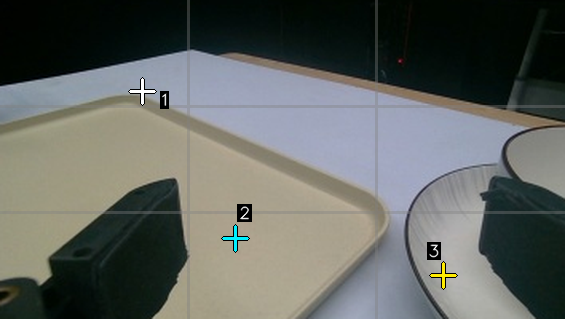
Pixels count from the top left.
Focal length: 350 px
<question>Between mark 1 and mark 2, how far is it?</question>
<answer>35.9 centimeters.</answer>
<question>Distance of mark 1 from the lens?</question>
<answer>49.9 centimeters.</answer>
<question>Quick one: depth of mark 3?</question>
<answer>17.2 centimeters.</answer>
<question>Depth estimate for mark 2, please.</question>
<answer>21.6 centimeters.</answer>
